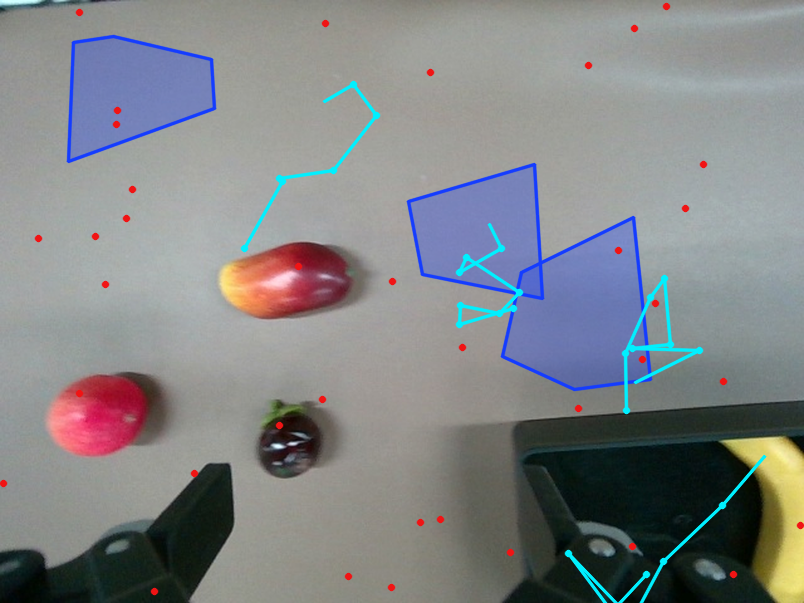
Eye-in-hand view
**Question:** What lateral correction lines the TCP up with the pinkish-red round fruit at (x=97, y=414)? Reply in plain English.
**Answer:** About 270 mm left, I think.

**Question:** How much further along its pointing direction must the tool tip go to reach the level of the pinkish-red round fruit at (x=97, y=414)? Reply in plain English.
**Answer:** 269 mm along the approach axis.

